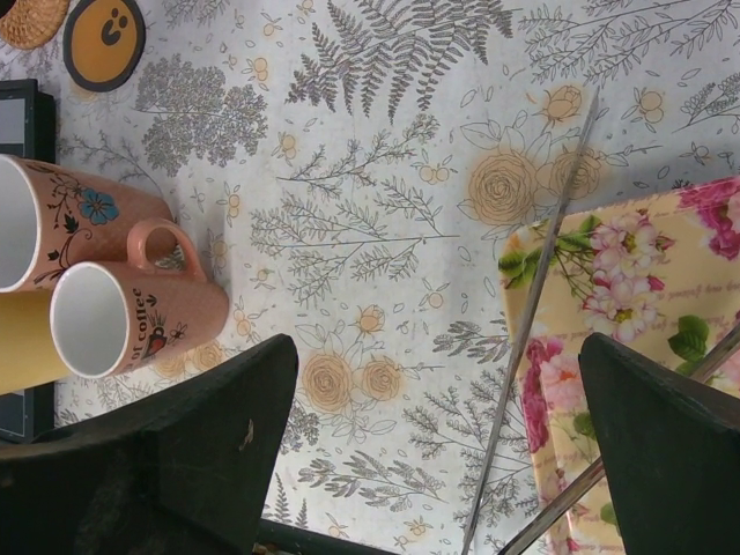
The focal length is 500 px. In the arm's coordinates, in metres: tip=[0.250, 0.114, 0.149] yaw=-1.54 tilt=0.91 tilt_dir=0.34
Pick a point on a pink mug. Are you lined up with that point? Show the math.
Pink mug: at (138, 311)
Where the gripper would land if lowered vertically: (526, 311)
Offset right in the image ~ -0.212 m
Offset up in the image ~ 0.000 m
Image right, in the arm's axes = (cos(yaw), sin(yaw)) = (cos(-1.54), sin(-1.54)) = (0.031, -1.000)
Image up, in the arm's axes = (-sin(yaw), cos(yaw)) = (1.000, 0.031)
Move = offset right * image right + offset up * image up = -0.212 * (0.031, -1.000) + 0.000 * (1.000, 0.031) = (-0.007, 0.212) m
Goal = tip + move = (0.250, 0.114) + (-0.007, 0.212) = (0.243, 0.326) m
Distance to move = sqrt((-0.007)**2 + 0.212**2) = 0.212 m
Lined up (within 0.02 m)? 0.212 >= 0.02, so no
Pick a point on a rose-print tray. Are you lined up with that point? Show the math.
Rose-print tray: at (668, 260)
Where the gripper would land if lowered vertically: (526, 311)
Offset right in the image ~ 0.069 m
Offset up in the image ~ 0.026 m
Image right, in the arm's axes = (cos(yaw), sin(yaw)) = (cos(-1.54), sin(-1.54)) = (0.031, -1.000)
Image up, in the arm's axes = (-sin(yaw), cos(yaw)) = (1.000, 0.031)
Move = offset right * image right + offset up * image up = 0.069 * (0.031, -1.000) + 0.026 * (1.000, 0.031) = (0.028, -0.068) m
Goal = tip + move = (0.250, 0.114) + (0.028, -0.068) = (0.278, 0.046) m
Distance to move = sqrt(0.028**2 + (-0.068)**2) = 0.074 m
Lined up (within 0.02 m)? 0.074 >= 0.02, so no
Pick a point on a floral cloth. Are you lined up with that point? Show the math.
Floral cloth: at (345, 130)
Where the gripper would land if lowered vertically: (526, 311)
Offset right in the image ~ -0.123 m
Offset up in the image ~ 0.114 m
Image right, in the arm's axes = (cos(yaw), sin(yaw)) = (cos(-1.54), sin(-1.54)) = (0.031, -1.000)
Image up, in the arm's axes = (-sin(yaw), cos(yaw)) = (1.000, 0.031)
Move = offset right * image right + offset up * image up = -0.123 * (0.031, -1.000) + 0.114 * (1.000, 0.031) = (0.110, 0.127) m
Goal = tip + move = (0.250, 0.114) + (0.110, 0.127) = (0.360, 0.241) m
Distance to move = sqrt(0.110**2 + 0.127**2) = 0.168 m
Lined up (within 0.02 m)? 0.168 >= 0.02, so no
